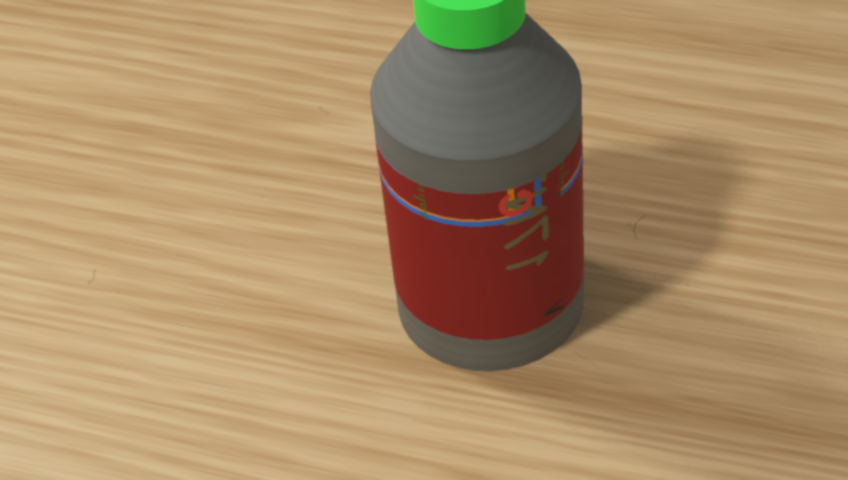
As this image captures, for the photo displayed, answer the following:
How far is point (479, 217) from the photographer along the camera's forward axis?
1.513ft

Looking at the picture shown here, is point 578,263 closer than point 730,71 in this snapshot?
Yes

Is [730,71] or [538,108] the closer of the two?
[538,108]

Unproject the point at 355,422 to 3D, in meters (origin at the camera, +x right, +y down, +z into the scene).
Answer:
(-0.021, 0.055, 0.500)

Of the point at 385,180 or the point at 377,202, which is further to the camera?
the point at 377,202

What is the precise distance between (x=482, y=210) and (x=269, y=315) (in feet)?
0.341

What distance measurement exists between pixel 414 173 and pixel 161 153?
16.2 centimetres

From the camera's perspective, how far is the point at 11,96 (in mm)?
619

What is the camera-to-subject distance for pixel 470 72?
17.34 inches

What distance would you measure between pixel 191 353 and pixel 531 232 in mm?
123

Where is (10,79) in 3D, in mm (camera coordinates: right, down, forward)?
(-156, -61, 627)

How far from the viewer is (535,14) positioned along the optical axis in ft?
2.065

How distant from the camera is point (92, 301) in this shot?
543 mm

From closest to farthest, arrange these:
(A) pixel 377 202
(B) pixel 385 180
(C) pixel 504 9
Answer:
(C) pixel 504 9
(B) pixel 385 180
(A) pixel 377 202

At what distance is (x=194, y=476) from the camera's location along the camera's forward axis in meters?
0.490

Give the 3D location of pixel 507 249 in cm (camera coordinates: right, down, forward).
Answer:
(2.4, 0.3, 47.2)

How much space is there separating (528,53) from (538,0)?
19.4 centimetres

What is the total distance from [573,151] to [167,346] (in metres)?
0.150

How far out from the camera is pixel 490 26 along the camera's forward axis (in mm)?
433

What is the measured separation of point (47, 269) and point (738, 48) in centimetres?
25.9

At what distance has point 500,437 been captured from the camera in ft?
1.613

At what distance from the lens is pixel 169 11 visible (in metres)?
0.648

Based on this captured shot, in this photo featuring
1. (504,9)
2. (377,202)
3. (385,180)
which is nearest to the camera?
(504,9)
